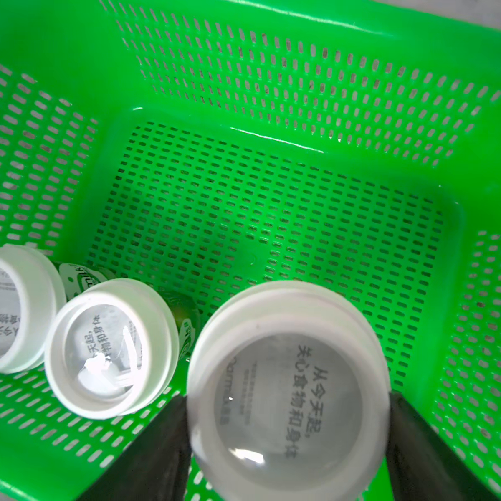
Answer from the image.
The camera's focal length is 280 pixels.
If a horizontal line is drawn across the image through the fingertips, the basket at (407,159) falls above it.
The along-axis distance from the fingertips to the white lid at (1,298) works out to 7.5 cm.
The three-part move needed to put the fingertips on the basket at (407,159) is 8.7 cm to the right, 5.0 cm up and 15.5 cm forward.
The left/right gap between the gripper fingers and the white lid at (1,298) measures 17.5 cm to the left.
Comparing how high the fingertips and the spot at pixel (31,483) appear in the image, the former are higher.
